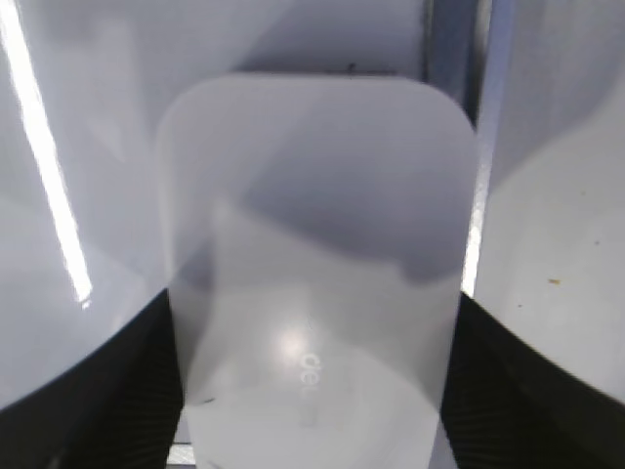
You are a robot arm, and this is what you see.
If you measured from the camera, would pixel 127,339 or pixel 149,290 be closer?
Pixel 127,339.
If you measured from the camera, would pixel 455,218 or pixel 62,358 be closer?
Pixel 455,218.
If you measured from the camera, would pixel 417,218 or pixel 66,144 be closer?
Pixel 417,218.
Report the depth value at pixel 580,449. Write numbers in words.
Sixty-two millimetres.
